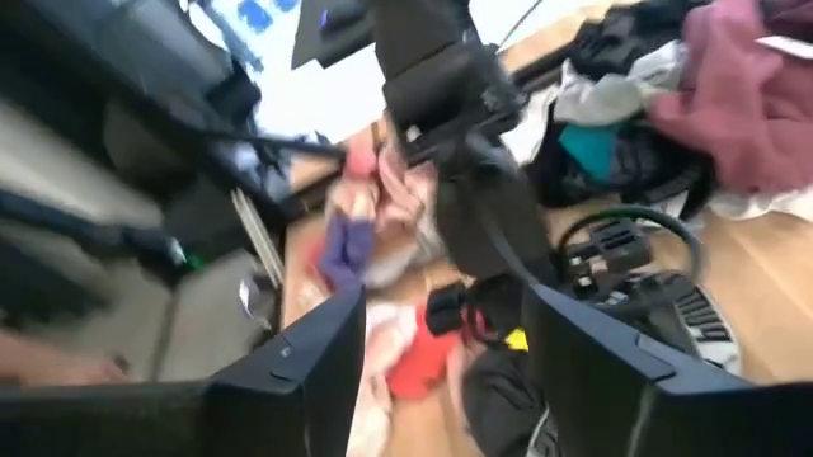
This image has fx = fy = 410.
**distance left right from fingers to the white garment at (734, 207)? (Unit: cm)**
Estimate: 29.0 centimetres to the right.

**Gripper vs the cloth at (593, 103) in the camera picture: move up or move down to point straight at it?**
Go up.

**Sideways, where's the cloth at (593, 103) compared to the fingertips? (Unit: cm)**
Something like 18.7 centimetres to the right.

**How far to go forward till I'm level with the white garment at (734, 207)? (Unit: cm)**
Looks like 27.1 centimetres.

